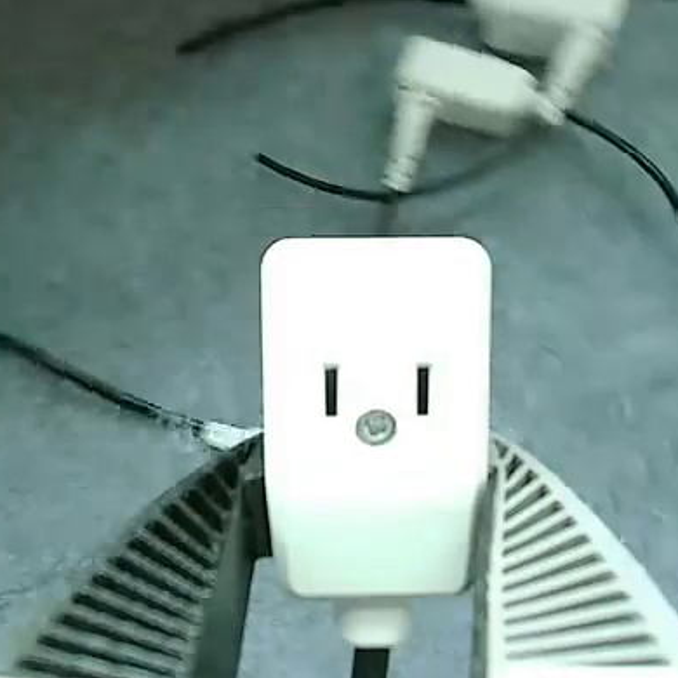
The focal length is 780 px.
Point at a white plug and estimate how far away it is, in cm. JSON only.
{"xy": [374, 322], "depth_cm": 11.0}
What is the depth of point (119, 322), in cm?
33.7
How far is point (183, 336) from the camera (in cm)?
33.2
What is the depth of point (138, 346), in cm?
33.4
